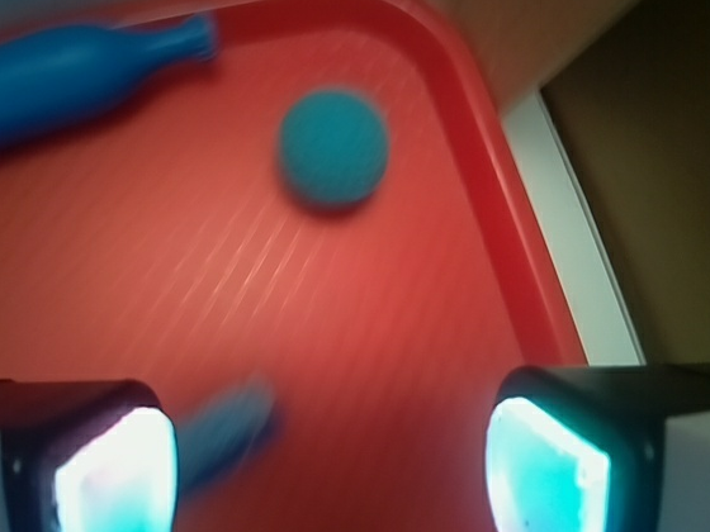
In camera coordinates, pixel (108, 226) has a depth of 15.2 centimeters.
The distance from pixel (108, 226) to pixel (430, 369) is 13.7 centimeters.
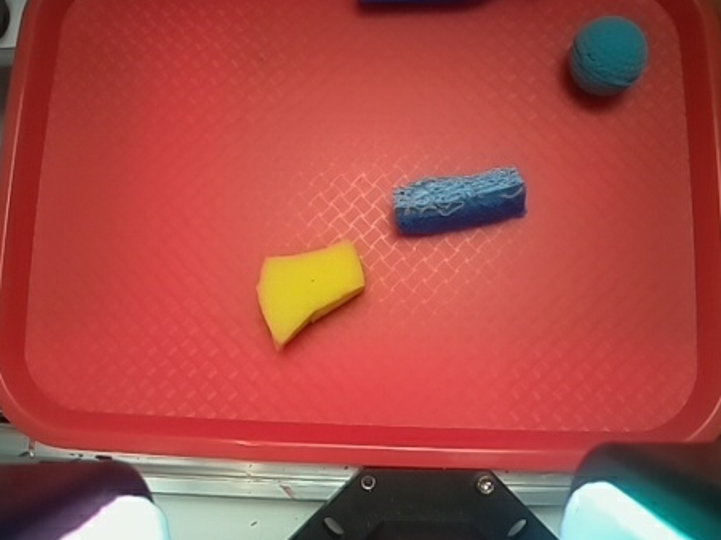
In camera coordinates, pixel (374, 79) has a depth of 31.0 centimeters.
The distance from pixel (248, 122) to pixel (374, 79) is 7.7 centimeters.
